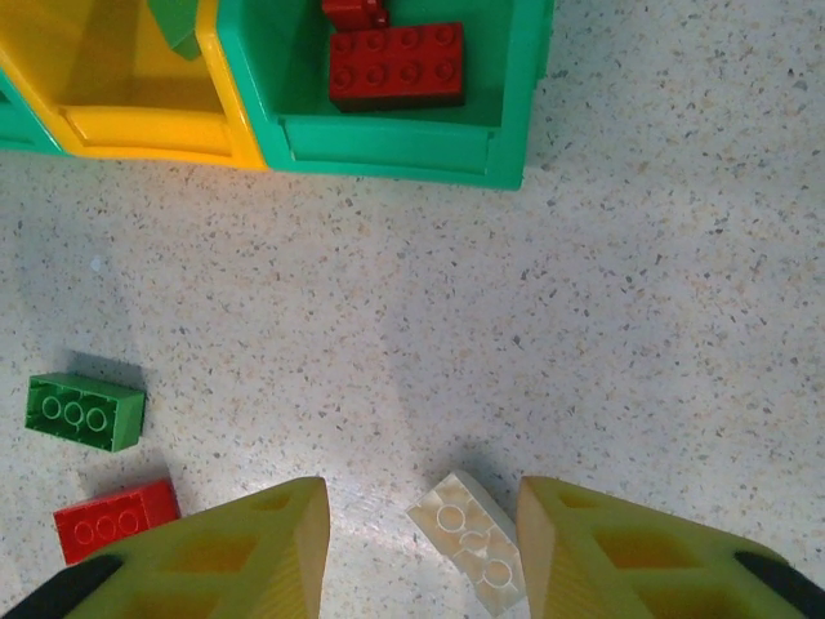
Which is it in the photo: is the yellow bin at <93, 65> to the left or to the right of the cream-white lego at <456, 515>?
Left

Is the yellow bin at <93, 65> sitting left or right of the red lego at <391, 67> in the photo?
Left

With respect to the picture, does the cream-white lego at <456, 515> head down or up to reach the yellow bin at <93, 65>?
Up

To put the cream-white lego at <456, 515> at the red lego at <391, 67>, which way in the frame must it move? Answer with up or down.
Up

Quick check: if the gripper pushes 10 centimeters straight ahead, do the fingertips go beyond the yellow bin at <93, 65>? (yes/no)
No

